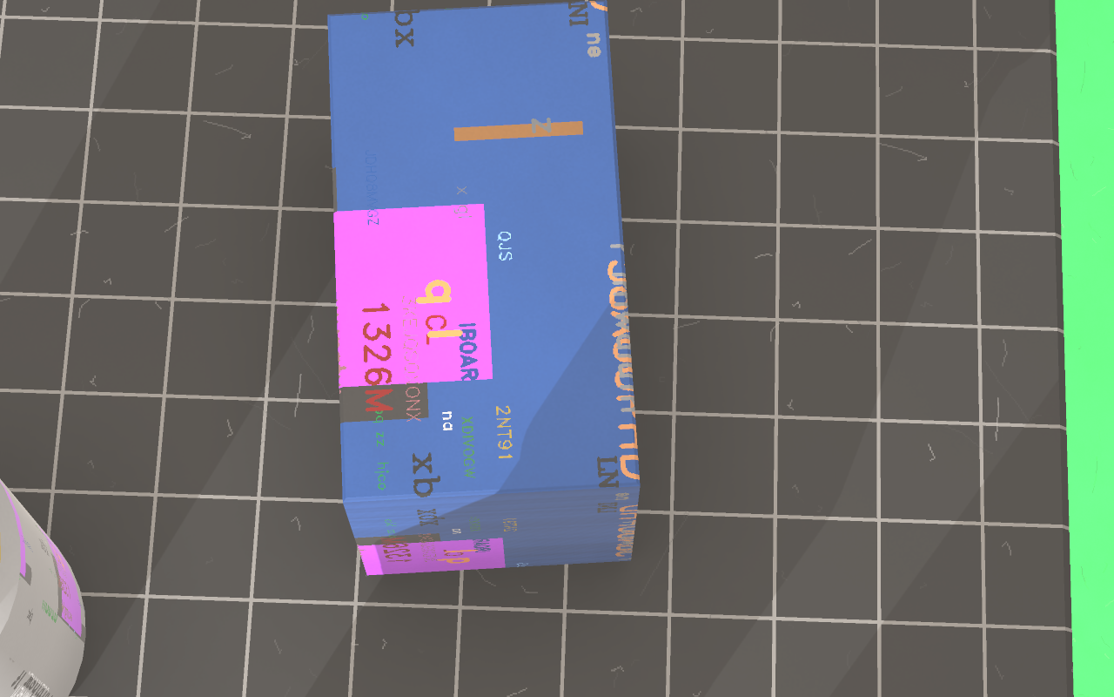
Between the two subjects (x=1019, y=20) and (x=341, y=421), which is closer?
(x=341, y=421)

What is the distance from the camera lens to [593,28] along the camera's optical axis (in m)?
0.565

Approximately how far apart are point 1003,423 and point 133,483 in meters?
0.212

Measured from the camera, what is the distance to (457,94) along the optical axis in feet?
1.839

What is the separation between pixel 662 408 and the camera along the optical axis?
2.014 feet

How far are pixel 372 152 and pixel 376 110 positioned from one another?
10 millimetres

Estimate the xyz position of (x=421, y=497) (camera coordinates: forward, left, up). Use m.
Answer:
(0.533, 0.029, -0.032)

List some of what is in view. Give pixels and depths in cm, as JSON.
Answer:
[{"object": "box", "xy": [481, 288], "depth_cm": 54.6}]

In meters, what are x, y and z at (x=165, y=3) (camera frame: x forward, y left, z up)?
(0.647, 0.101, 0.089)

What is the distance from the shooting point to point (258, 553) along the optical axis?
23.74 inches

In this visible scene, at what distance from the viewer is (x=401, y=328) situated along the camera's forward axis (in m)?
0.544

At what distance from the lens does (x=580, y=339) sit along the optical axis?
54.3cm

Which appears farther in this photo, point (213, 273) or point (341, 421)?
point (213, 273)

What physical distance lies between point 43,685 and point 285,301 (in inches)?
4.58

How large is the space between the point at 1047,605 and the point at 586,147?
0.159 m

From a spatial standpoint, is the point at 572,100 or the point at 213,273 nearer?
the point at 572,100

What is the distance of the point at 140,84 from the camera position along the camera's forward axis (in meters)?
0.640

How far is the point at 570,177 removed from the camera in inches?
21.82
